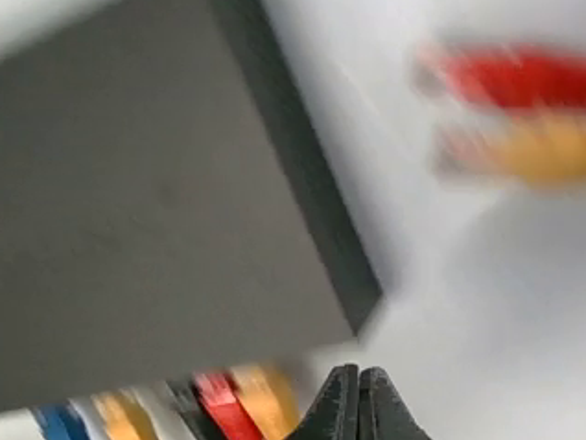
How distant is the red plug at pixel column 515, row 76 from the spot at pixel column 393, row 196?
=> 4.6 cm
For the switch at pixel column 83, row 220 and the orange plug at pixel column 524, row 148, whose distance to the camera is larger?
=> the switch
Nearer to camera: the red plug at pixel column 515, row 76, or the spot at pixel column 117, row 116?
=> the red plug at pixel column 515, row 76
